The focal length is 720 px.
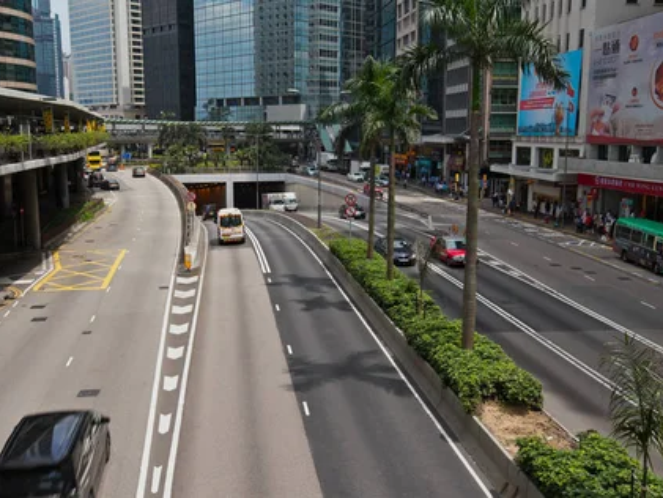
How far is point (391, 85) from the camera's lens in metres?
35.1

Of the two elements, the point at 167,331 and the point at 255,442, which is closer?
the point at 255,442

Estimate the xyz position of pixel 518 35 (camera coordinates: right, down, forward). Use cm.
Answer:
(547, -624, 2131)

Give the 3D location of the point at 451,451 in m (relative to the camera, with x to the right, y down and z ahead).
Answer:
(2.96, 5.01, 17.97)

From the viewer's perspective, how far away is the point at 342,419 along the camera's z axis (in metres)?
19.9

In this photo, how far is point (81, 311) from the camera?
32.5 meters

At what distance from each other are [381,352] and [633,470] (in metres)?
13.5

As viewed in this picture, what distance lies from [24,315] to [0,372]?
8.20 meters

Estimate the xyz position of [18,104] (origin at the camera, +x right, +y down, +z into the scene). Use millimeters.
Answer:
(-21309, -9796, 48365)

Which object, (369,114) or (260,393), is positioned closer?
(260,393)

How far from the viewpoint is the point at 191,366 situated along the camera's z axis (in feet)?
81.4

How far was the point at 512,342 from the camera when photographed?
2813cm

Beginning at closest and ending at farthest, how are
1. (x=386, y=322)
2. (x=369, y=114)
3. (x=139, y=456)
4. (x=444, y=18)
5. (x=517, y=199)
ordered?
(x=139, y=456), (x=444, y=18), (x=386, y=322), (x=369, y=114), (x=517, y=199)

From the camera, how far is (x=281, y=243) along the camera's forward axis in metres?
55.2

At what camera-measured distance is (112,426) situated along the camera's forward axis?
1939 centimetres

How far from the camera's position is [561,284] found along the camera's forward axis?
129ft

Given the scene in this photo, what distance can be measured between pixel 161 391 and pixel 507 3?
15490 mm

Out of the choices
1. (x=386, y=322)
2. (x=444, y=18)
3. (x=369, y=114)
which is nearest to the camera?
(x=444, y=18)

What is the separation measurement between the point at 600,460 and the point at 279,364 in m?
13.1

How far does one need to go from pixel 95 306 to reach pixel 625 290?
2664 centimetres

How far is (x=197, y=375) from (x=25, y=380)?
18.1 ft

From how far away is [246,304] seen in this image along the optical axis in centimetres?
3447

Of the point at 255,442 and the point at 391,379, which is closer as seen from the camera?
the point at 255,442
